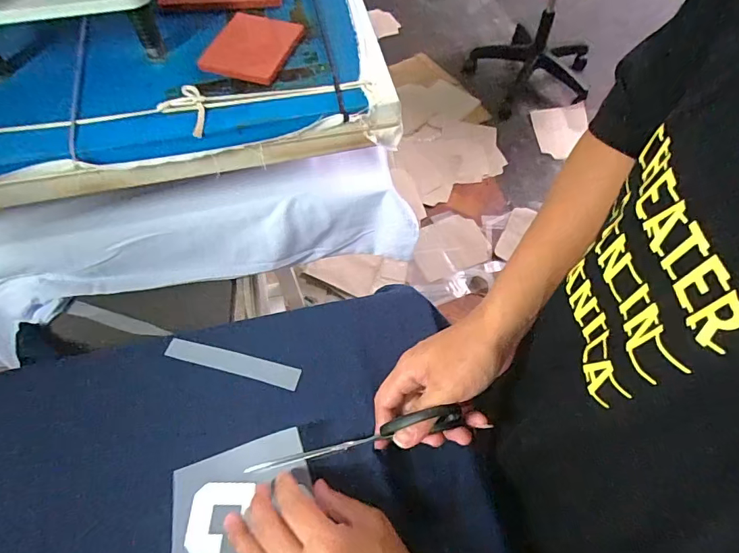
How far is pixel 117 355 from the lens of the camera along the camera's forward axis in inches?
17.72

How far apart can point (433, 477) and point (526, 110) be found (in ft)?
5.902

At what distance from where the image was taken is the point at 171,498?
0.387m

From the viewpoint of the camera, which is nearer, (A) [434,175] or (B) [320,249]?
(B) [320,249]

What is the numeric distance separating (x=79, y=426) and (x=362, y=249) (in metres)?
0.379

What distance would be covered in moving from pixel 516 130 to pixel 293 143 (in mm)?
1578

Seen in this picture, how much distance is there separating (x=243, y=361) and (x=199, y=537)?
0.151m

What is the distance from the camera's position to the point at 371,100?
0.451 metres

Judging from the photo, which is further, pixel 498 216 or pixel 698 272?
pixel 498 216

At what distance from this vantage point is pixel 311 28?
511mm

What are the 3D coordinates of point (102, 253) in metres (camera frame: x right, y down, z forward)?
(-0.311, -0.026, 0.557)

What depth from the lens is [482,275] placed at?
1464mm

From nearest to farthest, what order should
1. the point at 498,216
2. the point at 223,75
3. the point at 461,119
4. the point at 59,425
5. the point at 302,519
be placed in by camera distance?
the point at 302,519, the point at 59,425, the point at 223,75, the point at 498,216, the point at 461,119

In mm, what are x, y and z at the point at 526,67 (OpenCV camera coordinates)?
(657, -868, 1893)

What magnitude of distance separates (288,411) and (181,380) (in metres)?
0.107

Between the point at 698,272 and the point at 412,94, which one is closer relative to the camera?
the point at 698,272

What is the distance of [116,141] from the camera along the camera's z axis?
439mm

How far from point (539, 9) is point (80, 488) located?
7.975ft

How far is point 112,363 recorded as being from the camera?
0.445 meters

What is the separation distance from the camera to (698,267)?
198mm

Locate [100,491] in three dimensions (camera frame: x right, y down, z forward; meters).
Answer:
(-0.225, 0.181, 0.389)

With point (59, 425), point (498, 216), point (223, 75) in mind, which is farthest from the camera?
point (498, 216)

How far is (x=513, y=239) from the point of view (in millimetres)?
1478
